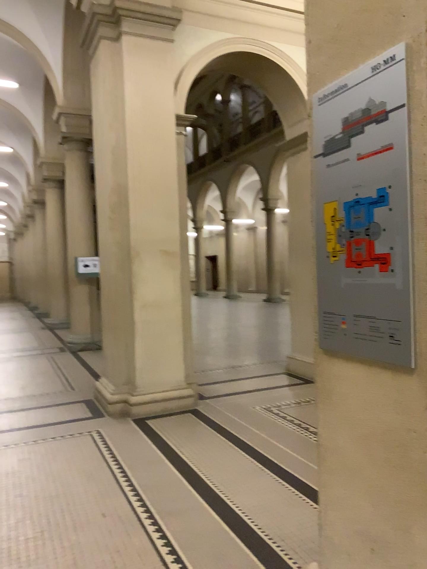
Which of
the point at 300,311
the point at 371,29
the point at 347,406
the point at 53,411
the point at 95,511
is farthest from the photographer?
the point at 53,411

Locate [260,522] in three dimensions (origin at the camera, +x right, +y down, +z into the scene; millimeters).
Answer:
(272, 1395, 2709)

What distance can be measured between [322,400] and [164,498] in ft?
6.05

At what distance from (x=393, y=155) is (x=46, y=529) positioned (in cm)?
269

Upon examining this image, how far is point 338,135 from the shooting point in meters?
1.56

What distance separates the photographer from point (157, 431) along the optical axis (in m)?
4.34

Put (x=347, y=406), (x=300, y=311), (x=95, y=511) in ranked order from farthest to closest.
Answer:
(x=95, y=511) → (x=300, y=311) → (x=347, y=406)

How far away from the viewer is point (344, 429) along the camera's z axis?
1605mm

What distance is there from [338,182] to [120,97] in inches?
152

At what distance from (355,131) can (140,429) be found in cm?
365

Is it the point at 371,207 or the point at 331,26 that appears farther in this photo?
the point at 331,26

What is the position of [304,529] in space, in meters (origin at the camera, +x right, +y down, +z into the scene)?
(0.51, 1.38, 2.61)

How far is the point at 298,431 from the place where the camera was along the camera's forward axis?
4.23 meters

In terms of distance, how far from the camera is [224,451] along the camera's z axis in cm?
382

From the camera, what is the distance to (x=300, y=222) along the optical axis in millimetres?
1755

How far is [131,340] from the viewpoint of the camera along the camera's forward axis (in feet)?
16.0

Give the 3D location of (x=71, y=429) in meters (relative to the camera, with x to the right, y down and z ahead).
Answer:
(-1.33, 1.42, 4.47)

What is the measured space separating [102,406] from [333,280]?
151 inches

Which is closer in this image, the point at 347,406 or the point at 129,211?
the point at 347,406

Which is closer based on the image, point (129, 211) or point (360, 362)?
point (360, 362)

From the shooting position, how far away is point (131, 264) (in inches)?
192

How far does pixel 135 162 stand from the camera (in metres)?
4.93

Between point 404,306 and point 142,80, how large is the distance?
14.3 ft
